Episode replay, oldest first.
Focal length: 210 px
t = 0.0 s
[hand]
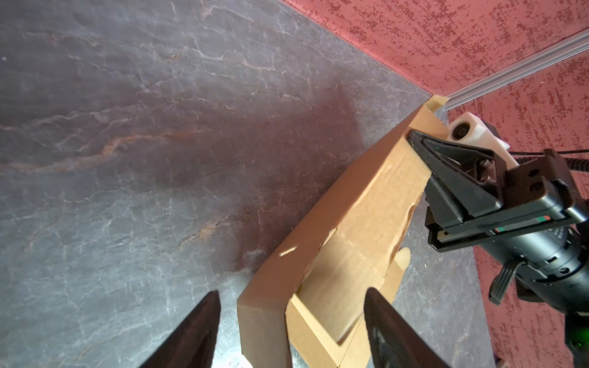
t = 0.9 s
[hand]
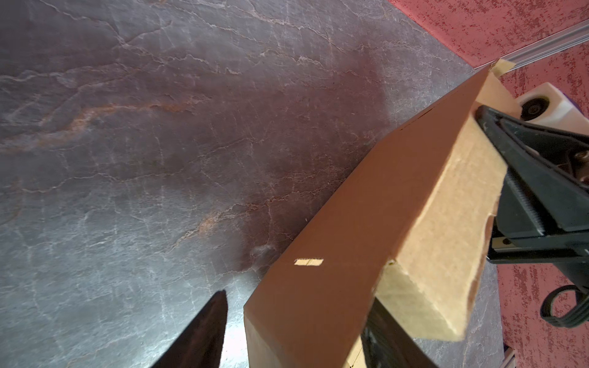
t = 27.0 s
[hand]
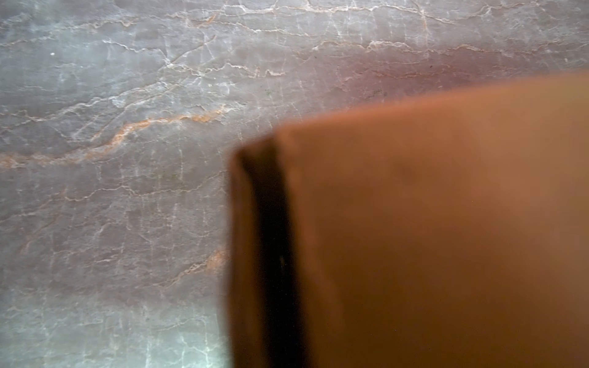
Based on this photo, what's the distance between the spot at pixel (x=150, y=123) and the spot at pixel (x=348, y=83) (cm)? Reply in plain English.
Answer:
approx 16.1 cm
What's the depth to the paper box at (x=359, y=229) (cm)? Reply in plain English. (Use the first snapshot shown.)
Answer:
13.1 cm.
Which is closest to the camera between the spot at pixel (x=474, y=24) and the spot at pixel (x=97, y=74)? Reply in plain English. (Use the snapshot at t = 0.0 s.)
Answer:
Going with the spot at pixel (x=97, y=74).
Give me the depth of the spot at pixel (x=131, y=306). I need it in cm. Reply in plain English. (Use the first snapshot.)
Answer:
Approximately 17.9 cm.
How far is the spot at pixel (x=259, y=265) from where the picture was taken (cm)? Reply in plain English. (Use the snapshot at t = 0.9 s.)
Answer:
Estimated at 20.9 cm.
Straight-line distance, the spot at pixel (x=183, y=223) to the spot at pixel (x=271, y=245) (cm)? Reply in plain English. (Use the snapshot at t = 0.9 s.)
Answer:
approx 8.7 cm
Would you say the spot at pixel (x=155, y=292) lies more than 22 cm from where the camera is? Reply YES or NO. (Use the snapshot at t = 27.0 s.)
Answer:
NO
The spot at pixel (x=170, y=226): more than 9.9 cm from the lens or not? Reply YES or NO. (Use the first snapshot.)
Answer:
YES
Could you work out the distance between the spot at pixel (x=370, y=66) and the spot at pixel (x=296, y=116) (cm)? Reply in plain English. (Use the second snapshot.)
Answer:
About 17.5 cm.
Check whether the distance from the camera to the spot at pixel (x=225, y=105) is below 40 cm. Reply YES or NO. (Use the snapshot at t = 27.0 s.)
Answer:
YES
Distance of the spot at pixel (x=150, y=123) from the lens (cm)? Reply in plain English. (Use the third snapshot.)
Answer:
Close to 15.9 cm.
